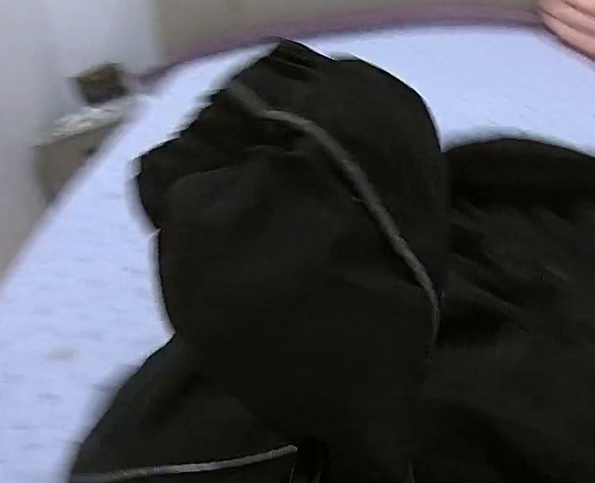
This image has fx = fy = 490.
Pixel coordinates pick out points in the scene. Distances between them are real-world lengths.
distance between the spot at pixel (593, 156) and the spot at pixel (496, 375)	269 millimeters
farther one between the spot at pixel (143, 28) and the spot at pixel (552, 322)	the spot at pixel (143, 28)
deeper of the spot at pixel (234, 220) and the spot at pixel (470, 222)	the spot at pixel (470, 222)
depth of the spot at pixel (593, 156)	410 millimeters
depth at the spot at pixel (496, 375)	286 millimeters
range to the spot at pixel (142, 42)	1627 millimeters
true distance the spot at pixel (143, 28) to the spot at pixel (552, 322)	1718 millimeters
